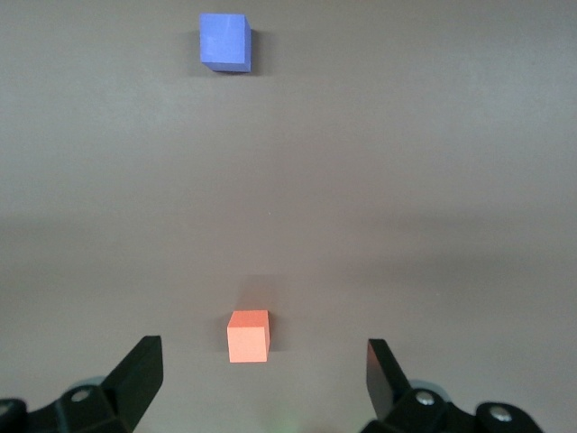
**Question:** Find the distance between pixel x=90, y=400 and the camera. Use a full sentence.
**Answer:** The distance between the lens and pixel x=90, y=400 is 10.4 centimeters.

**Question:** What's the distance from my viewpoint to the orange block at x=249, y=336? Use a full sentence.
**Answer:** The camera's distance to the orange block at x=249, y=336 comes out to 55.4 centimeters.

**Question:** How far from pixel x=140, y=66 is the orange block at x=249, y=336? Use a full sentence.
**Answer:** A string stretched from the orange block at x=249, y=336 to pixel x=140, y=66 would measure 44.7 centimeters.

